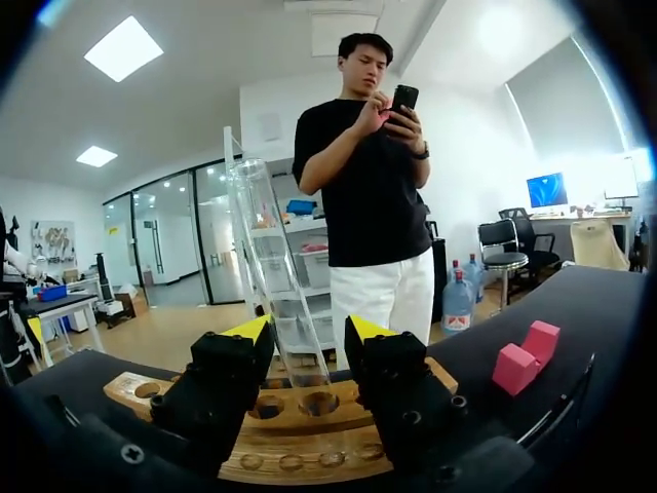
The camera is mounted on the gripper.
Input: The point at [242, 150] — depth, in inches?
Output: About 70.5 inches.
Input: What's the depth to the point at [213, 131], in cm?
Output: The depth is 255.8 centimetres.
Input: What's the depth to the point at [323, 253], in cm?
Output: The point at [323, 253] sits about 127.1 centimetres away.
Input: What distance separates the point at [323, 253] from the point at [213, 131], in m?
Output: Straight line: 2.536 metres.
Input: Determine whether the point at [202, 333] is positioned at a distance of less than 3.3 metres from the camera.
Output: Yep
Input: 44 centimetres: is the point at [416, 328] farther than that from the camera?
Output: Yep
